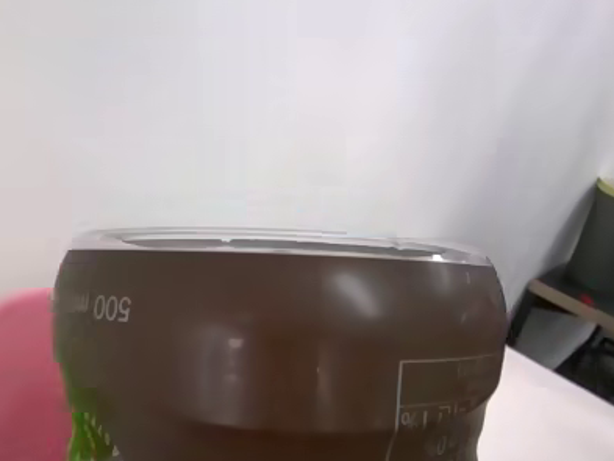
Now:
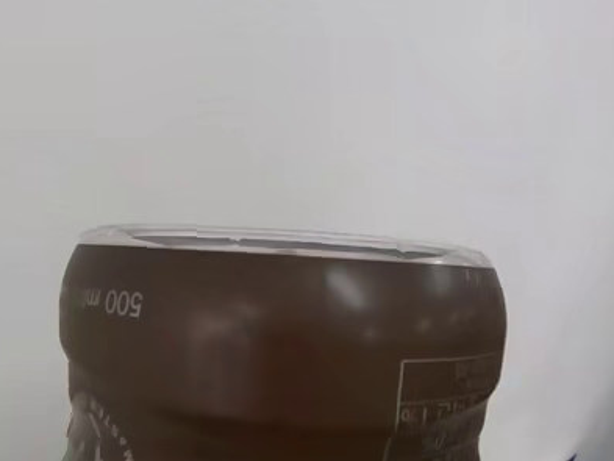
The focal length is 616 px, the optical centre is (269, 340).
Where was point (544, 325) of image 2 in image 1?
[368, 155]
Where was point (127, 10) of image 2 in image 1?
out of view
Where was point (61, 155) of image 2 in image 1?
out of view
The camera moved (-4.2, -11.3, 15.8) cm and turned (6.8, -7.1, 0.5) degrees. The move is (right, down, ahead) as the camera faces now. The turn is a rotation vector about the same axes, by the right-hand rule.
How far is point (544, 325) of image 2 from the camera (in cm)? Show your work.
Match in image 1: (368, 155)
Lens distortion: small
With the camera's turn undone = (368, 155) rotated by (-6.8, 7.1, -0.5) degrees = (443, 227)
Parallax in x = 443 - 544 = -101 px
Pixels from centre = 443 - 269 = 174 px
Depth = (focal length * move right - pixels from centre * move ahead) / parallax = (616 * (-4.2) - 174 * 15.8) / (-101) = (-2587.2 - 2749.2) / (-101) = -5336.4 / (-101) = 52.8 cm
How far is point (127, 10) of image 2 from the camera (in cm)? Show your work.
Match in image 1: out of view, so can't triangulate
Depth by eye ≈ 19.2 cm
